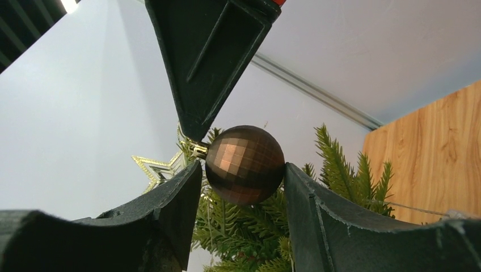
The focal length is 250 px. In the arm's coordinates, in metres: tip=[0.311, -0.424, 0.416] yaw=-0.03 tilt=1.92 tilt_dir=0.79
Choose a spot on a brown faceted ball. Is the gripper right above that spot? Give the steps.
Brown faceted ball: at (244, 160)
Going straight down, the gripper lands at: (242, 166)
Offset right in the image ≈ 0.007 m
Offset up in the image ≈ -0.021 m (measured in the arm's xy plane; from this camera angle, the point appears above the landing spot)
Image right, in the arm's axes = (cos(yaw), sin(yaw)) = (cos(-0.03), sin(-0.03)) = (1.000, -0.030)
Image up, in the arm's axes = (-sin(yaw), cos(yaw)) = (0.030, 1.000)
Move = offset right × image right + offset up × image up = 0.007 × (1.000, -0.030) + (-0.021) × (0.030, 1.000) = (0.006, -0.021) m
Target = tip + move = (0.311, -0.424) + (0.006, -0.021) = (0.317, -0.445) m
Distance to move = √(0.006² + (-0.021)²) = 0.022 m
Lined up (within 0.02 m)? 0.022 ≥ 0.02, so no
